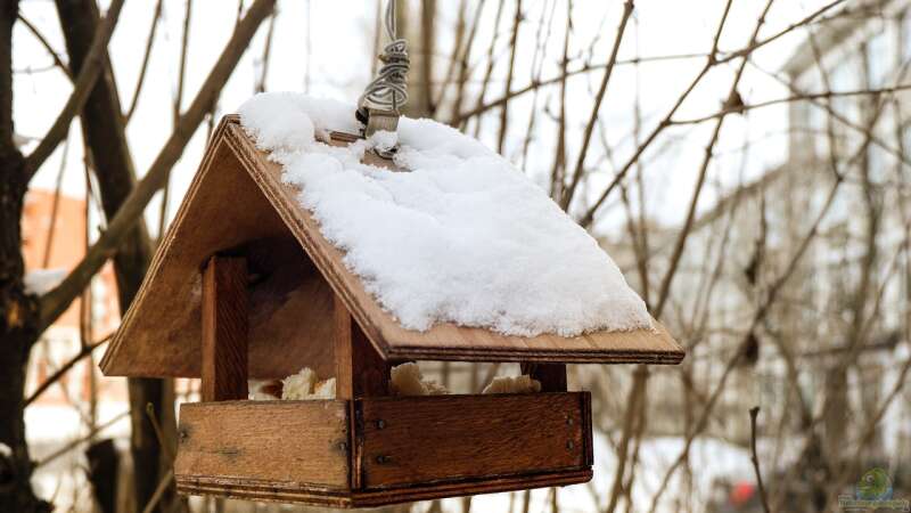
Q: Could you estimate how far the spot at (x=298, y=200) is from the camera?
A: Roughly 87.4 cm
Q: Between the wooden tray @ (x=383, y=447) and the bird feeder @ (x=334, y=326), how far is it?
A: Roughly 15.2 cm
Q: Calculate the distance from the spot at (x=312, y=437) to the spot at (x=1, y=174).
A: Roughly 46.2 cm
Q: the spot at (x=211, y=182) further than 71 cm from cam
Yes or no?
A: Yes
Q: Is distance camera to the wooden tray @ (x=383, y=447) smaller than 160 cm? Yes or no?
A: Yes
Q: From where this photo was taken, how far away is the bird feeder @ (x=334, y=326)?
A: Roughly 99.1 cm
